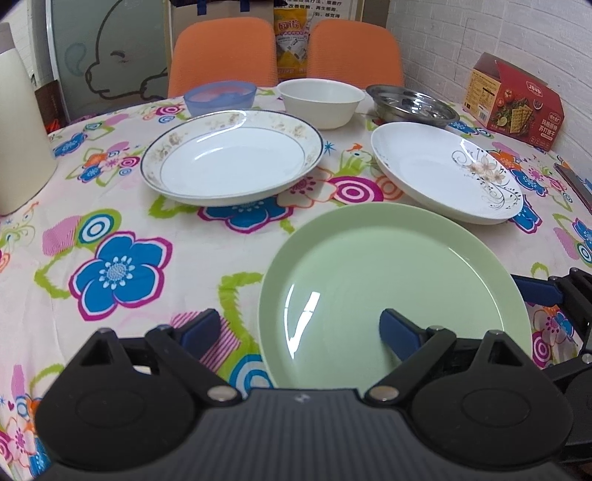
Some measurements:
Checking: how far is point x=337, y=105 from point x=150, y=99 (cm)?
140.2
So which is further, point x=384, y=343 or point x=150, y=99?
point x=150, y=99
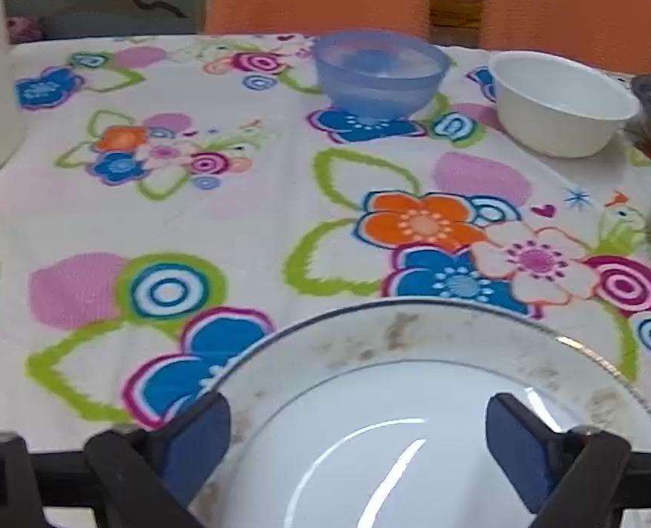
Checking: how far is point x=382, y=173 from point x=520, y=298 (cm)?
12.5
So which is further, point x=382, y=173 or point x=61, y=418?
point x=382, y=173
